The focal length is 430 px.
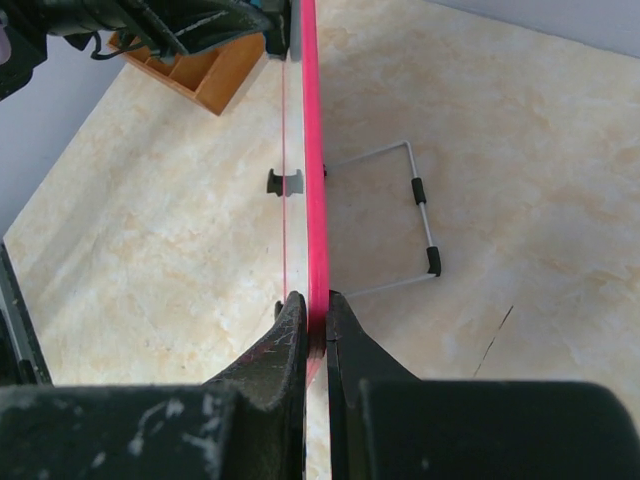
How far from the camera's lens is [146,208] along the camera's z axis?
25.51 inches

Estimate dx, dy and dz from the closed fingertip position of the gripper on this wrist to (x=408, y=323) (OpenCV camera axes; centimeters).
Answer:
(7.8, 5.3, 23.5)

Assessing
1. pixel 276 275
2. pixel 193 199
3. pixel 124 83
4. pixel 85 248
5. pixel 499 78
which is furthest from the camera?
pixel 124 83

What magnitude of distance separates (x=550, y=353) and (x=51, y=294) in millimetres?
727

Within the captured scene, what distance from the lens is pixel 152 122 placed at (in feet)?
2.364

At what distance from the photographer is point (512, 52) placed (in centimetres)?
41.8

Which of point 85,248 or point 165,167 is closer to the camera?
point 165,167

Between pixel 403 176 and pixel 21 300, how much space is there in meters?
0.706

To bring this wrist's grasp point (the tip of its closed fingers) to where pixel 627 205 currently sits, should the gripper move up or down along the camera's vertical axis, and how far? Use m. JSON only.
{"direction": "up", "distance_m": 0.048}

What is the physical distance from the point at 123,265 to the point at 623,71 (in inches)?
25.05

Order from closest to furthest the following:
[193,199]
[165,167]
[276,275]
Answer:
[276,275], [193,199], [165,167]

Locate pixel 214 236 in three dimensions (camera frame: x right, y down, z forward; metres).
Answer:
(-0.133, -0.004, 0.551)

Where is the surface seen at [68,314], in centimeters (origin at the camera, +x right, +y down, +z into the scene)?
(-38.2, 11.3, 66.5)

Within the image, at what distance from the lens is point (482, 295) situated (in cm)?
35.8

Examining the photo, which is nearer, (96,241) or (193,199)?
(193,199)

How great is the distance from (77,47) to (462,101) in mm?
359

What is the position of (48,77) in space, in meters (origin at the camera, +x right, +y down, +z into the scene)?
(-0.497, -0.298, 0.803)

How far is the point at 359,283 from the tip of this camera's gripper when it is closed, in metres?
0.277

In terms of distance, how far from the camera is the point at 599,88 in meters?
0.362

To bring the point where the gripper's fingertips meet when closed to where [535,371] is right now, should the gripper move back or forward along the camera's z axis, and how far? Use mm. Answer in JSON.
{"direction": "forward", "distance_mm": 171}

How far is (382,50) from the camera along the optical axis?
1.666ft

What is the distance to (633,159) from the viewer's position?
0.331 meters

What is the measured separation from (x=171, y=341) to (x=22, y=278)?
0.431 meters

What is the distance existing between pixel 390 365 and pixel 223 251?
46.9 cm

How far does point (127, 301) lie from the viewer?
1.972 feet

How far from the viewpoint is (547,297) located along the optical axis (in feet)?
1.088

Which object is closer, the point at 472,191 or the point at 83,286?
the point at 472,191
